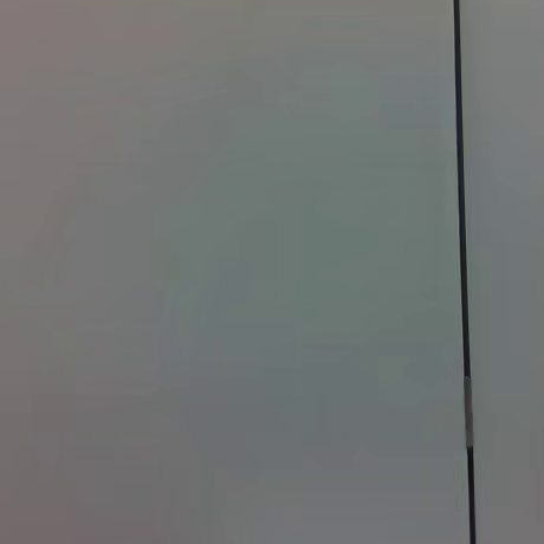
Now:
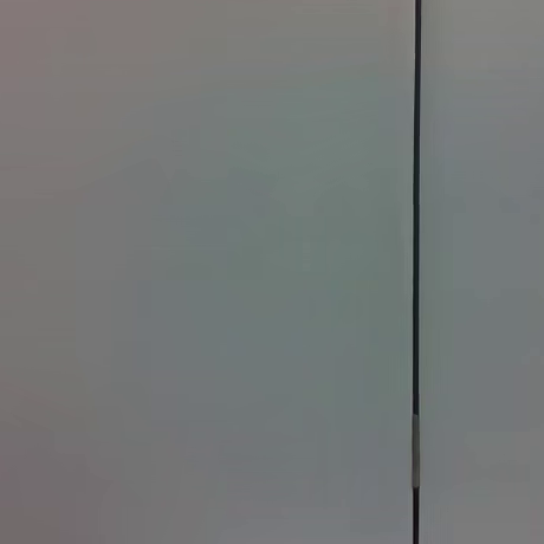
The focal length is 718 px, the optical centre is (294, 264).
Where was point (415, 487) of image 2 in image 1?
[469, 447]
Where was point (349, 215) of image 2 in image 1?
[394, 182]
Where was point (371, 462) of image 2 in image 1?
[426, 423]
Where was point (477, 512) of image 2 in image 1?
[533, 468]
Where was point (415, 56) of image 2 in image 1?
[454, 17]
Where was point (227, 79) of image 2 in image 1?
[267, 53]
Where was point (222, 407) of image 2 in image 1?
[278, 374]
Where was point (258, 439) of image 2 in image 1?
[314, 404]
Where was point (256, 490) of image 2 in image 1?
[314, 452]
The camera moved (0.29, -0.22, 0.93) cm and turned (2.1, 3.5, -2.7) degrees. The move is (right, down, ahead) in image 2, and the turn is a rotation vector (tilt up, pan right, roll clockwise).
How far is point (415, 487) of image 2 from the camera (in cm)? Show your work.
Match in image 1: (469, 447)
Lens distortion: small
Corrected for the turn = (469, 447) rotated by (-2.1, -3.5, 2.7) degrees = (415, 480)
Parallax in y = 480 - 487 = -7 px, too small to triangulate
Depth by eye ~ 44.6 cm
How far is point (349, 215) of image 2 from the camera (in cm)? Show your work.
Match in image 1: (394, 182)
Lens distortion: small
Corrected for the turn = (394, 182) rotated by (-2.1, -3.5, 2.7) degrees = (352, 213)
Parallax in x = 352 - 349 = 3 px, too small to triangulate
Depth by eye ~ 46.7 cm
